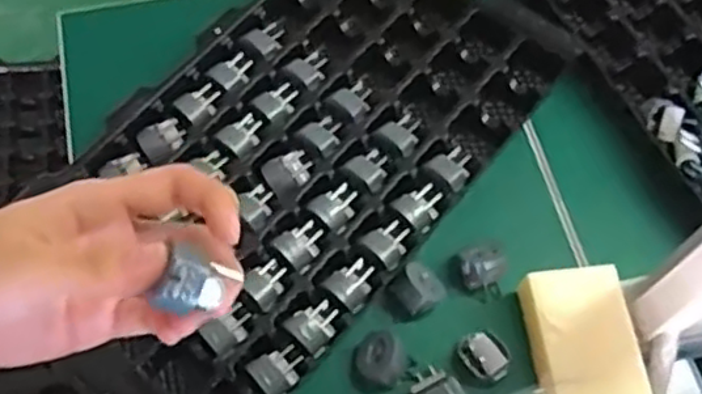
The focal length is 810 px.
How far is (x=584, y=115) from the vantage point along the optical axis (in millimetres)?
523

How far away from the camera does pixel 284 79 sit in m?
0.520

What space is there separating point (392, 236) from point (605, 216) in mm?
145

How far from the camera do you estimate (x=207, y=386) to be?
1.385ft

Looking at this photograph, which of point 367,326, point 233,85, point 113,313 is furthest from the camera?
point 233,85

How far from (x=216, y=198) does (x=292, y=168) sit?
199 millimetres

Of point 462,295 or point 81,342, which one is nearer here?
point 81,342

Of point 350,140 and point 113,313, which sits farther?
point 350,140

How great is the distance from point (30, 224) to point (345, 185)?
23.2cm

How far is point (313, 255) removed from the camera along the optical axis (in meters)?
0.476

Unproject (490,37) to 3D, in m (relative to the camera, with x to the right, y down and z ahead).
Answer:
(0.099, -0.114, 0.585)

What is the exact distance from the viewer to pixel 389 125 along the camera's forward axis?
50.9cm

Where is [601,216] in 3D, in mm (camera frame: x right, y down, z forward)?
(158, 12, 530)

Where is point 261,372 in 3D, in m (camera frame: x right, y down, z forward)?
(-0.049, 0.095, 0.435)

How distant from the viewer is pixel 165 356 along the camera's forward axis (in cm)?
45.1

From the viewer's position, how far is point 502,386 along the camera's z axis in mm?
454

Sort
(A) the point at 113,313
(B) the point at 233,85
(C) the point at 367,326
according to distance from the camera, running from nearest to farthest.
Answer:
(A) the point at 113,313
(C) the point at 367,326
(B) the point at 233,85

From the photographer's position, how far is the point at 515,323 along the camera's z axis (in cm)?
47.7

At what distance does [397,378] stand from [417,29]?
0.235 metres

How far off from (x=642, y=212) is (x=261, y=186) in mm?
242

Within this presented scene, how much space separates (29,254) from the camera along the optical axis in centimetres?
27.8

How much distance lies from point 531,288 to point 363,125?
0.463 feet
